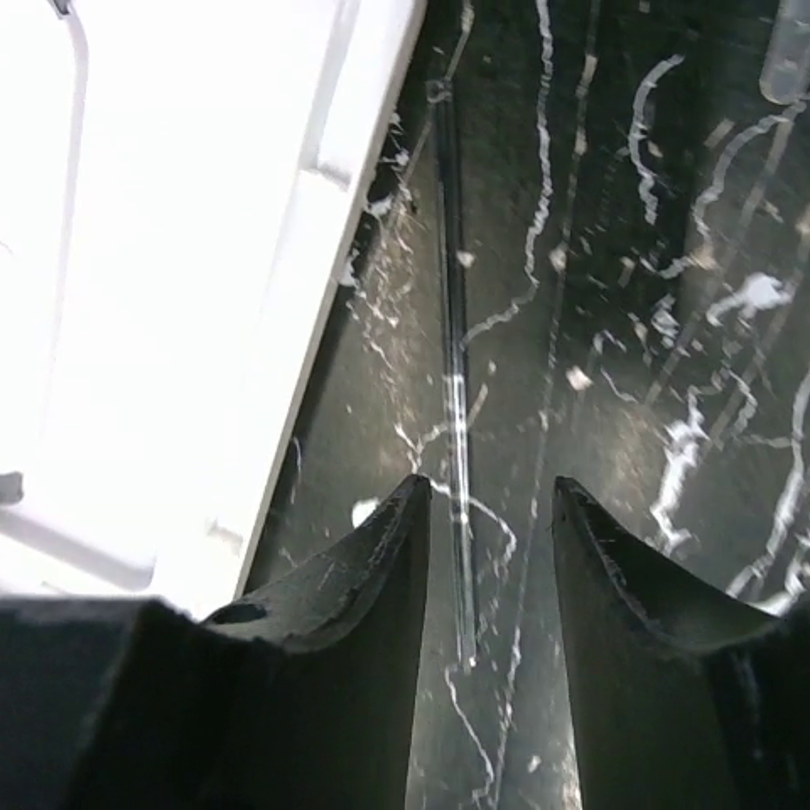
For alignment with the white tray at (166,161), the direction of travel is left.
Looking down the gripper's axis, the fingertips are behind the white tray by 9.8 centimeters.
